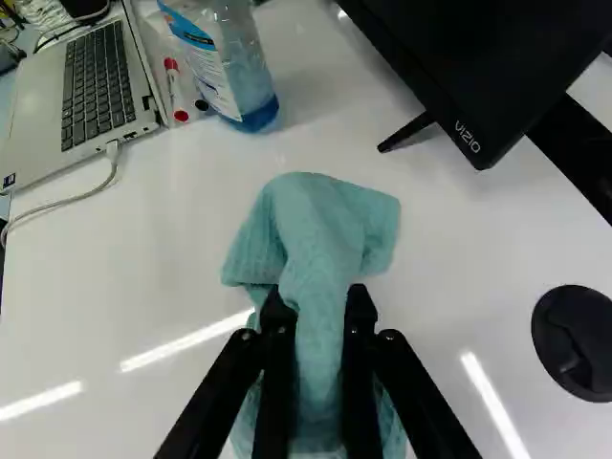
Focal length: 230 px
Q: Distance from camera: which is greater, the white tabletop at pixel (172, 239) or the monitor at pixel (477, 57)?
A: The white tabletop.
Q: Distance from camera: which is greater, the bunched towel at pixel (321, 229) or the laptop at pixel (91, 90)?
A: The laptop.
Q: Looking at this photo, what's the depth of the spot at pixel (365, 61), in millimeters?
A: About 312 mm.
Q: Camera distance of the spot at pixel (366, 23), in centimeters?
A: About 25.9 cm.
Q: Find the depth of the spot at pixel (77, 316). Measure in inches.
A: About 8.5 in.
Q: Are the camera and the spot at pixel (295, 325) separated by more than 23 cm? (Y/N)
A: N.
